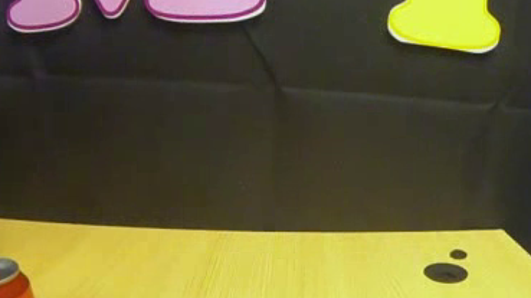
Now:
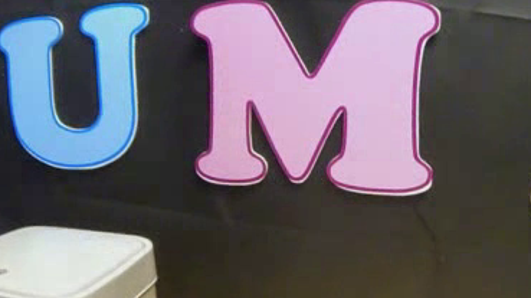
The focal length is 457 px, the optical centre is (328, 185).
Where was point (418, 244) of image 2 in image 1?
[256, 87]
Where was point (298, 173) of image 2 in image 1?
[113, 6]
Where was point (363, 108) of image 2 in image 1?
out of view
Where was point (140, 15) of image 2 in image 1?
out of view
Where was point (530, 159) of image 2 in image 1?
out of view
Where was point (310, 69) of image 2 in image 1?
out of view
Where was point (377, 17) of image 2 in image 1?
out of view
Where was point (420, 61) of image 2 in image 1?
out of view
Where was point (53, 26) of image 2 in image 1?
out of view
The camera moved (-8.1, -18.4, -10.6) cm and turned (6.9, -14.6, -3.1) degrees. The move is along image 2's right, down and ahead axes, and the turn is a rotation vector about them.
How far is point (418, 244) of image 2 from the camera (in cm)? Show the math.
Same point in image 1: (256, 87)
Lens distortion: too large to triangulate
Estimated depth: about 71.8 cm
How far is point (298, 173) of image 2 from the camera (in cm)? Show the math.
Same point in image 1: (113, 6)
Lens distortion: too large to triangulate
Estimated depth: about 70.4 cm
